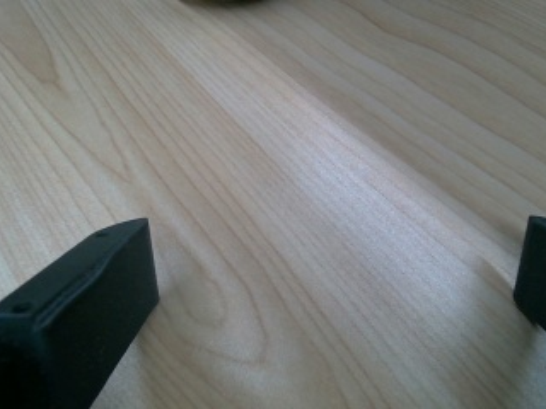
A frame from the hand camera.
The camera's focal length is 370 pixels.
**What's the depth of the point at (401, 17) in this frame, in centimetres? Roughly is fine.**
Its depth is about 13 centimetres.

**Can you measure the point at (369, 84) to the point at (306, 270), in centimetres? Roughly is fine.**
The distance is about 7 centimetres.

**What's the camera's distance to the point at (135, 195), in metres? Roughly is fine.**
Depth: 0.11 metres.

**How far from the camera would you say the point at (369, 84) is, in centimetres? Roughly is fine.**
12 centimetres or so.

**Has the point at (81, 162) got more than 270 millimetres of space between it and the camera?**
no

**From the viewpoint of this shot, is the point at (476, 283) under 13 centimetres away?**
yes

